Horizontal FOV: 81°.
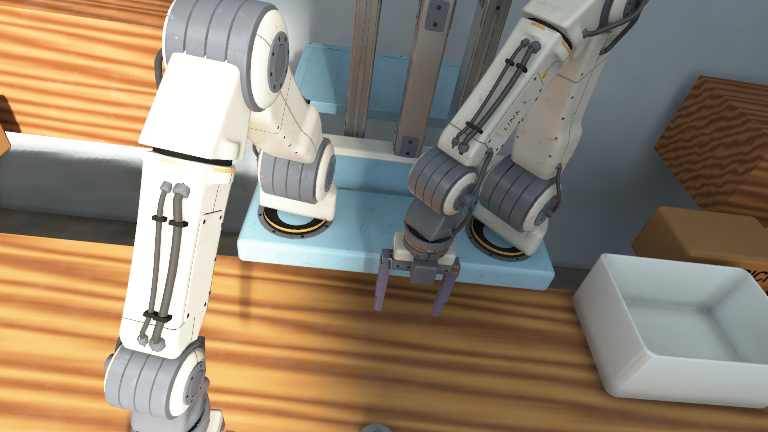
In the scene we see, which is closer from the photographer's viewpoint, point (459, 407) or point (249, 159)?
point (459, 407)

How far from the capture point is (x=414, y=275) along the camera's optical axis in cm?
59.1

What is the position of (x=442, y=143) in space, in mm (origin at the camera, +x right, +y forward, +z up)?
(67, 518, 83)

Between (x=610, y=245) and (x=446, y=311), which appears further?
(x=610, y=245)

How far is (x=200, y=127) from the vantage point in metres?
0.346

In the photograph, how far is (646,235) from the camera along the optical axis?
1217mm

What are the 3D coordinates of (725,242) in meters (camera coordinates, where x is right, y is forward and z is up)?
(0.832, 1.101, -0.065)

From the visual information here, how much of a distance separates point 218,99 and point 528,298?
3.042 ft

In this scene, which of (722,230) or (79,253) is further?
(722,230)

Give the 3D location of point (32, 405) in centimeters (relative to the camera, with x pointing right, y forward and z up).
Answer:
(-59.3, 76.2, -31.9)

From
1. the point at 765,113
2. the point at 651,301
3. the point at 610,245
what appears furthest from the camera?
the point at 610,245

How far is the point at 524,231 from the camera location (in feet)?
2.494

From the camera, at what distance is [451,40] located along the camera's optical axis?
61.61 inches

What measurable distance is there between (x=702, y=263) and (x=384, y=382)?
0.812 meters

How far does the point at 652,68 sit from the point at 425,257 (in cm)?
150.5

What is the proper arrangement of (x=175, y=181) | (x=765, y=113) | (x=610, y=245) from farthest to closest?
(x=610, y=245) > (x=765, y=113) > (x=175, y=181)

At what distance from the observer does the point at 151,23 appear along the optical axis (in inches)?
42.98

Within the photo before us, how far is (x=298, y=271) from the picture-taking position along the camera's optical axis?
1.054 meters

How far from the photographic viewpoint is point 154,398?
36.9 centimetres

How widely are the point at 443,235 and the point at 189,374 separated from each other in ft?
1.034

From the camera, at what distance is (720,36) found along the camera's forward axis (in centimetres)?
154.7

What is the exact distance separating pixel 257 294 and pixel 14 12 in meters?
0.877

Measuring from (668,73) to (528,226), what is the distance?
1.324 meters
